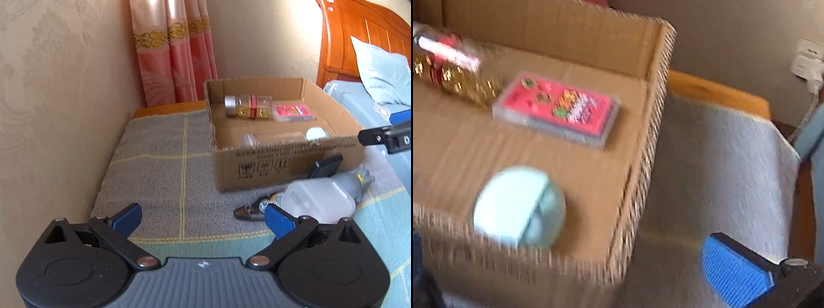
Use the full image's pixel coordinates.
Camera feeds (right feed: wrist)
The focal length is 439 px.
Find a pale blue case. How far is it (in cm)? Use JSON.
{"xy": [519, 208], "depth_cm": 24.8}
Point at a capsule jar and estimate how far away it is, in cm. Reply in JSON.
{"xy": [443, 62], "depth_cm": 32.5}
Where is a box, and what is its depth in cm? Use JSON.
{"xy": [519, 259], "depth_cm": 18.2}
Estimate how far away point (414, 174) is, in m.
0.284
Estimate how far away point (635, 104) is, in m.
0.369
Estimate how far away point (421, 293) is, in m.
0.191
